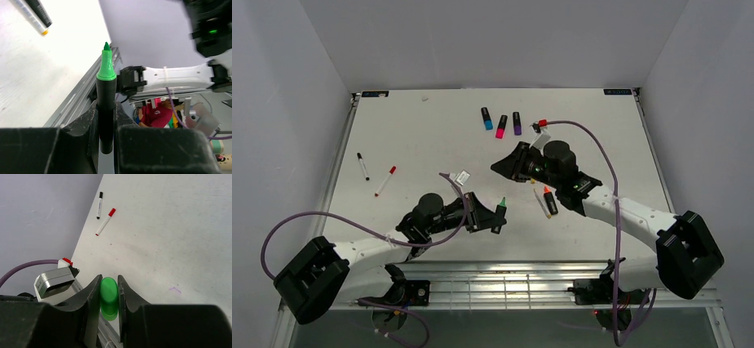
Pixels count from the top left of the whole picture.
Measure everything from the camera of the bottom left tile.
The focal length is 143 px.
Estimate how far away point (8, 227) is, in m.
0.562
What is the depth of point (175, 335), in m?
0.030
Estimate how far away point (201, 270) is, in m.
0.266
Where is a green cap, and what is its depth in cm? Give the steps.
Location: (109, 295)
Edges: (109, 277), (109, 321)
Size in the image = 321 − 277 = 44 px
Physical size ≈ 4.0 cm
Distance = focal length × physical size ÷ size in the image = 143 × 4.0 ÷ 44 = 13.0 cm
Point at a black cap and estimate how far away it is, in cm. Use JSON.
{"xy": [100, 194], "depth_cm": 60.1}
